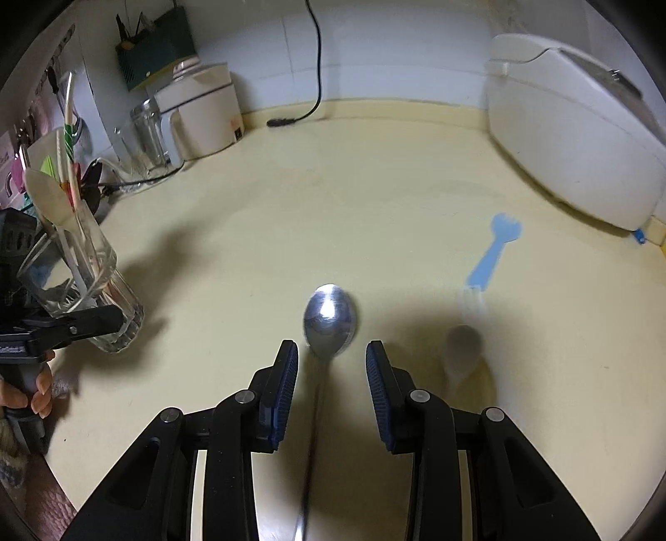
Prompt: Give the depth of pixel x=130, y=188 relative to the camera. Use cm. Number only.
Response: 40.0

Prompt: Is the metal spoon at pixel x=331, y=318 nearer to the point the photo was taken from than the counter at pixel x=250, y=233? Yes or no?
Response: yes

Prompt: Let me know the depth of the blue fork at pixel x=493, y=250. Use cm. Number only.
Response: 17.1

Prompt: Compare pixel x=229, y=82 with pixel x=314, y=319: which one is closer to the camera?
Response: pixel x=314, y=319

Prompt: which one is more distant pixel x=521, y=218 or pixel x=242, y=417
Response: pixel x=521, y=218

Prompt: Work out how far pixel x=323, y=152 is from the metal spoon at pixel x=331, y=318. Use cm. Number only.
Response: 28.4

